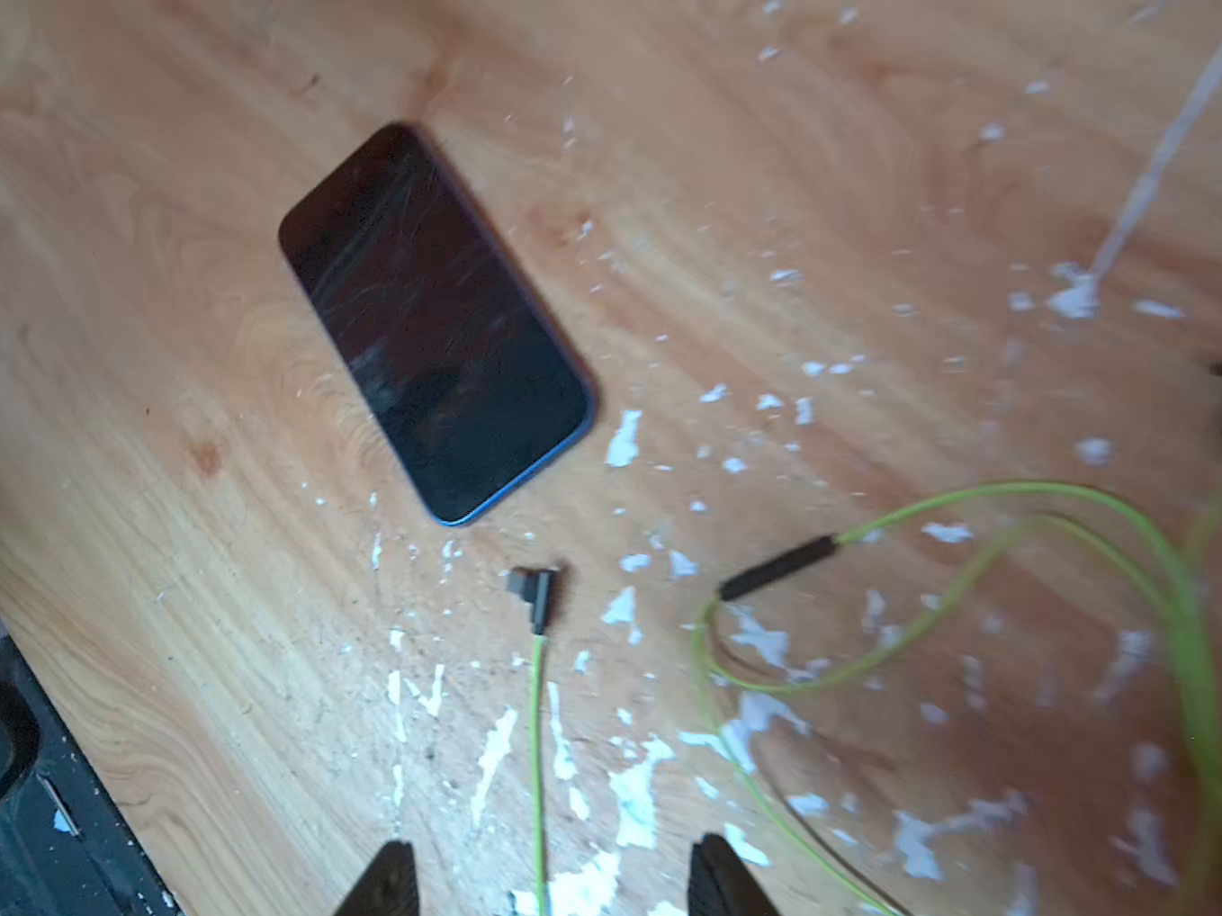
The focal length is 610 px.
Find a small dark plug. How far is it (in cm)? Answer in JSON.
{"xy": [530, 582], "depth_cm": 20.2}
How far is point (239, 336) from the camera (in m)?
0.255
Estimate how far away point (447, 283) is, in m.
0.225
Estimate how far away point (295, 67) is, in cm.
26.8
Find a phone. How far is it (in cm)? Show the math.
Pixel: (476, 388)
Edges: (350, 373), (514, 269)
Size in pixels = sqrt((514 - 350)^2 + (373 - 269)^2) = 194 px
True size: about 7.1 cm
Distance from the camera = focal length * true size / size in pixels = 610 * 7.1 / 194 = 22.3 cm
